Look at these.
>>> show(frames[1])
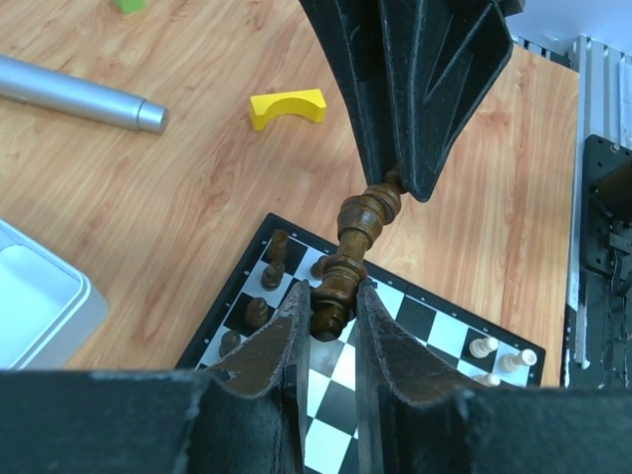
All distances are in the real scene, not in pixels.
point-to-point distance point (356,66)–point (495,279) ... 13 inches
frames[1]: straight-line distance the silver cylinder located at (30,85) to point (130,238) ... 6 inches
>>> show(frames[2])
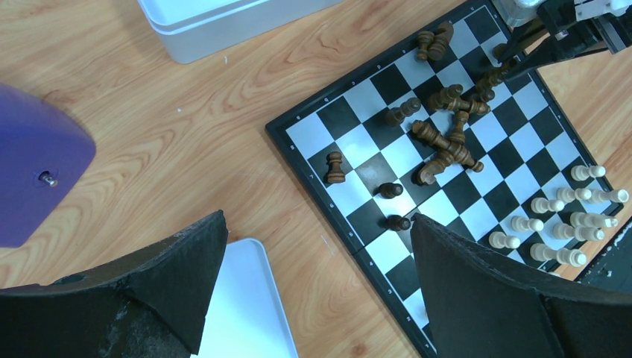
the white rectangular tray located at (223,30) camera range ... 11 inches
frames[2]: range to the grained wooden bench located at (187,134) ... 11 inches
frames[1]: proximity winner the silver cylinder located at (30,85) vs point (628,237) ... The silver cylinder located at (30,85)
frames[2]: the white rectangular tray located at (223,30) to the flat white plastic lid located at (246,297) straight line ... 9 inches
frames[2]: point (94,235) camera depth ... 11 inches
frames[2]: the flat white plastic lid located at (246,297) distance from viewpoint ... 11 inches
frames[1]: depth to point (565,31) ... 25 inches
